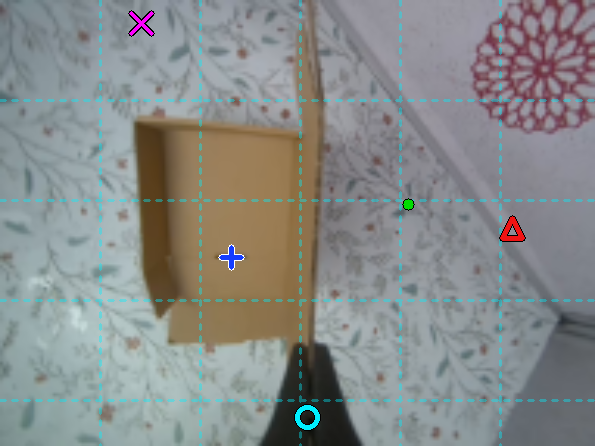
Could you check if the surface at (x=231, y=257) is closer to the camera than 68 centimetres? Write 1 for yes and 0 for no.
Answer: 1
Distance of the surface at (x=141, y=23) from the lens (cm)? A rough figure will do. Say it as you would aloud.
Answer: Thirty-six centimetres.
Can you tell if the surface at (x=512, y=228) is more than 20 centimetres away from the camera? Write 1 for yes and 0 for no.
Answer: 1
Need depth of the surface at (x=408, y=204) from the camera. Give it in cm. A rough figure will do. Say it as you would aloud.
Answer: Forty-three centimetres.
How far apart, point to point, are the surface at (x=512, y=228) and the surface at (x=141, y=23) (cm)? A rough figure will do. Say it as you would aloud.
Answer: Seventy-one centimetres.
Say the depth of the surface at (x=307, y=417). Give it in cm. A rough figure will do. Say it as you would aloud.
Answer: Seven centimetres.
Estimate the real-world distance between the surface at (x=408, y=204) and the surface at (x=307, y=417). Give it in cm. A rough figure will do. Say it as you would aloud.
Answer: Forty-two centimetres.
